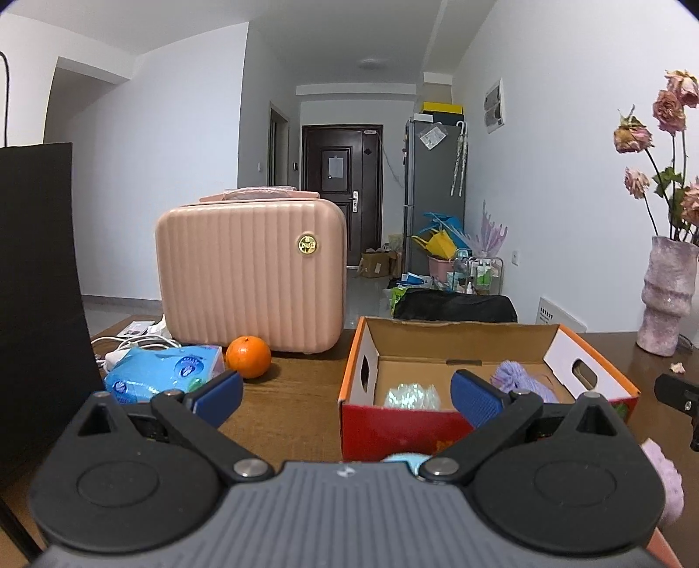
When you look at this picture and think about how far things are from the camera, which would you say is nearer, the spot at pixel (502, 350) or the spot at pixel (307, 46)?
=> The spot at pixel (502, 350)
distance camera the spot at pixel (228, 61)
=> Approximately 2.21 meters
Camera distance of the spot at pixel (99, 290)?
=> Approximately 2.90 meters
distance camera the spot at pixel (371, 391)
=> Approximately 0.38 meters
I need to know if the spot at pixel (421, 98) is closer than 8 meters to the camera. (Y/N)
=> Y
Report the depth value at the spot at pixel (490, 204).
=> Approximately 2.20 meters
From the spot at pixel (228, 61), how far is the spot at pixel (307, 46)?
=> Approximately 1.01 meters
